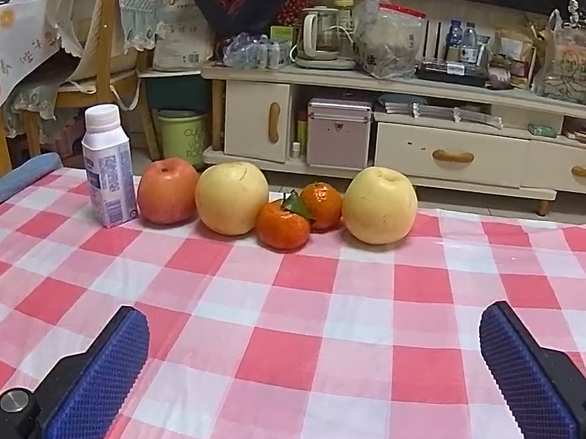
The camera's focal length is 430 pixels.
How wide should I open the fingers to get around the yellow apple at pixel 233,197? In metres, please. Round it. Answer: Roughly 0.08 metres
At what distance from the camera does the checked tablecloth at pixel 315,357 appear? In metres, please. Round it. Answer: Roughly 0.30 metres
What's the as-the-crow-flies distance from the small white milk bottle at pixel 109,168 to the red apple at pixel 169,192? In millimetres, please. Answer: Roughly 74 millimetres
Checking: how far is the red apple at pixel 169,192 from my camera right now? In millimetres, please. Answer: Roughly 444 millimetres
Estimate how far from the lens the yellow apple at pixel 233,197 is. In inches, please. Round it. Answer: Roughly 17 inches
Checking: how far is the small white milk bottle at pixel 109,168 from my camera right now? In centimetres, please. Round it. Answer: Roughly 42 centimetres
